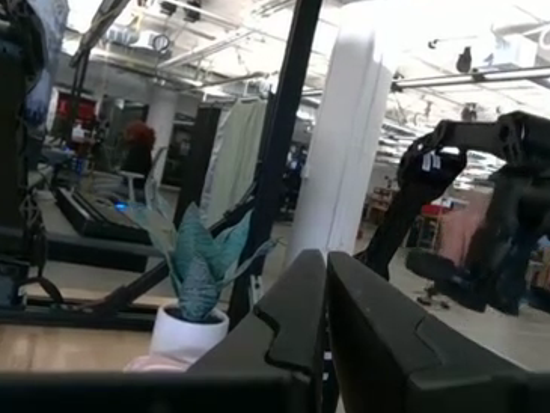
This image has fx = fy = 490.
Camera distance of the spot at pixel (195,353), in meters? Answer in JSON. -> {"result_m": 0.61}
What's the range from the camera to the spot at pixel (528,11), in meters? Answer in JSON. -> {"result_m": 3.76}
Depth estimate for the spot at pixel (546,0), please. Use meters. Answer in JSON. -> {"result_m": 3.57}
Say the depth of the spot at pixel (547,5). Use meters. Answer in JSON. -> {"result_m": 3.60}
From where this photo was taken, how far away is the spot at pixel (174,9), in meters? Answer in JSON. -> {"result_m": 4.67}
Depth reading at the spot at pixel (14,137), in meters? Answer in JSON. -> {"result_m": 0.54}
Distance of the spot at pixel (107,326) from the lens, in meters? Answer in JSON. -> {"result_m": 0.71}
